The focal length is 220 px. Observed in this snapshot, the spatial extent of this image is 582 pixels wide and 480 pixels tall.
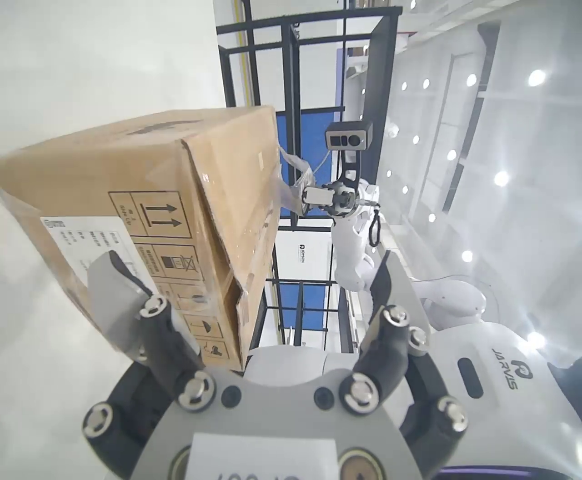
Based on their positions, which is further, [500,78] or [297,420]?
[500,78]

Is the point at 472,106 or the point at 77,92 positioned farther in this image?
the point at 472,106

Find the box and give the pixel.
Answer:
(137, 173)

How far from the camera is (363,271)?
55.0 cm

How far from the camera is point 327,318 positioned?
3569 millimetres

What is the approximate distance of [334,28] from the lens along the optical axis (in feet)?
7.025

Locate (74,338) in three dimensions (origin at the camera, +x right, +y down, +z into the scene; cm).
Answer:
(-19.2, 8.9, 19.3)

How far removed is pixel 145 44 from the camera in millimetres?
280

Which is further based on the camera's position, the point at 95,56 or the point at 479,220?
the point at 479,220

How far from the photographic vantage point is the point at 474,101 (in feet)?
12.426

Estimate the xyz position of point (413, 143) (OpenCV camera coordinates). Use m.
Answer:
(3.386, -2.502, 5.296)

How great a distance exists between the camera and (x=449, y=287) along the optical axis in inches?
21.37

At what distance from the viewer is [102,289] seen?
0.074 m

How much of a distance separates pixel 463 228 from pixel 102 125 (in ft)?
19.917

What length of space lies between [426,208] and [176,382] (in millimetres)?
6480

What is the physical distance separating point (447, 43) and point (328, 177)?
14.049 ft

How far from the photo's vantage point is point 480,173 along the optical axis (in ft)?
13.408

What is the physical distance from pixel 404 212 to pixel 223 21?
5823 millimetres
